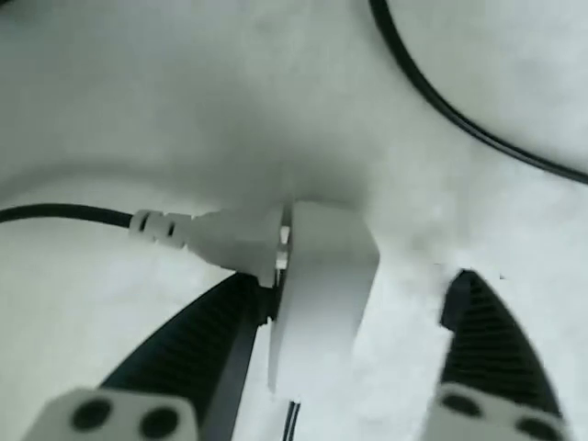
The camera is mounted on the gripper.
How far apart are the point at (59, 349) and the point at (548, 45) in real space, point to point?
17.9cm.
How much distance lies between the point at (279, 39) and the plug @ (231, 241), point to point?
5.5cm.
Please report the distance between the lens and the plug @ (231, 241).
10.6cm.
